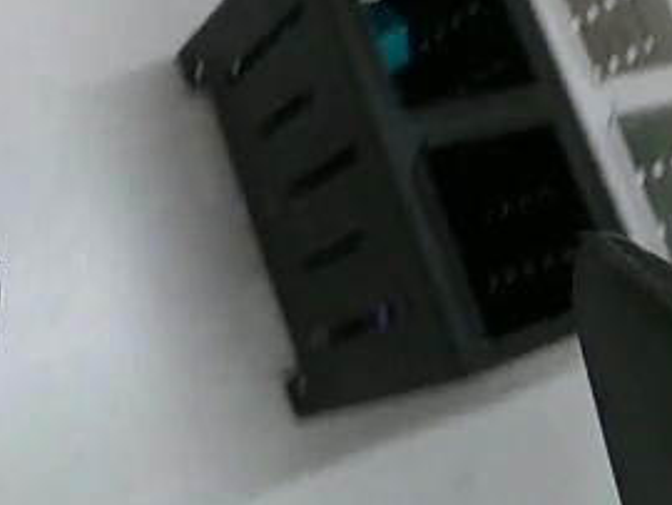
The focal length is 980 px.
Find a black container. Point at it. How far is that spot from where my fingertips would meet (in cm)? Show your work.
Where the fingertips would meet: at (277, 254), depth ≈ 14.9 cm
Black container: at (411, 157), depth ≈ 36.8 cm
Forward = object depth − fingertip depth = 36.8 − 14.9 = 21.9 cm
Right of the fingertips ≈ 4.2 cm
Down from the fingertips ≈ -1.3 cm
Total distance = √(forward² + right² + down²) = √(21.9² + 4.2² + (-1.3)²) = 22.3 cm
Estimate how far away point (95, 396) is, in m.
0.410
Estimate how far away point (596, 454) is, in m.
0.528
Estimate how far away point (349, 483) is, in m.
0.453
